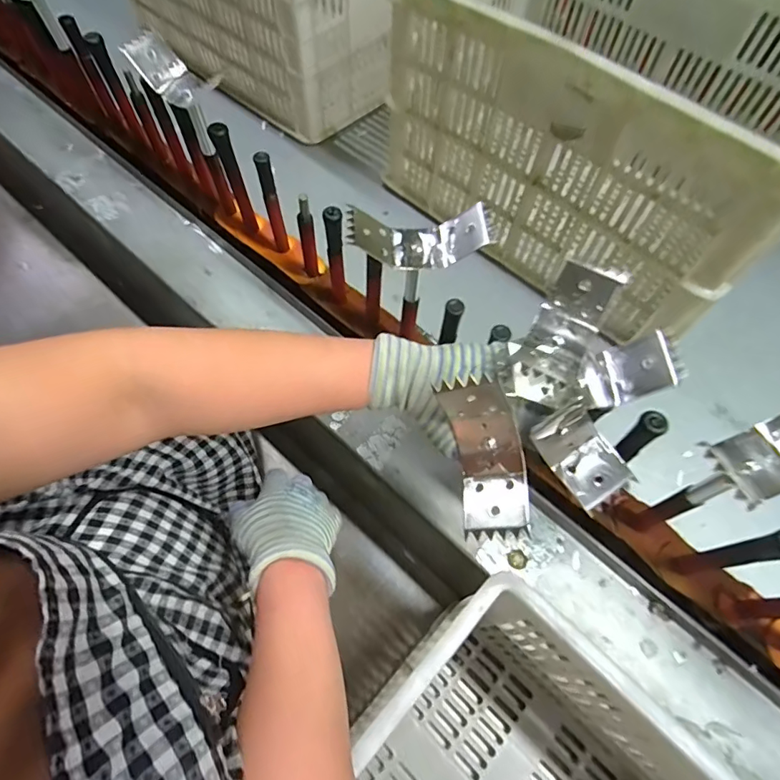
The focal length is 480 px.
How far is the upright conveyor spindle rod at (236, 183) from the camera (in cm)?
58.6
